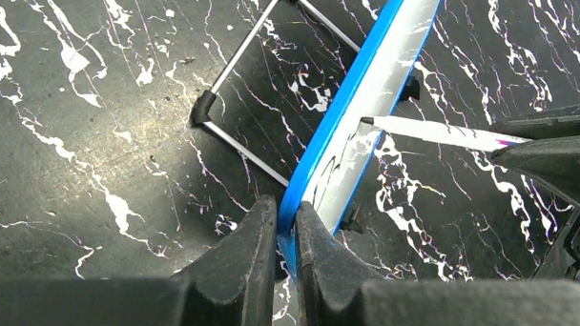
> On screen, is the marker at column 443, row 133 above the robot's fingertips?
Yes.
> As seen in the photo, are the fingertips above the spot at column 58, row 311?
Yes.
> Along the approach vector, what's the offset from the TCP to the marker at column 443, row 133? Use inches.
2.2 inches.
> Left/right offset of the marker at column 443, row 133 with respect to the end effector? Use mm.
Right by 78 millimeters.
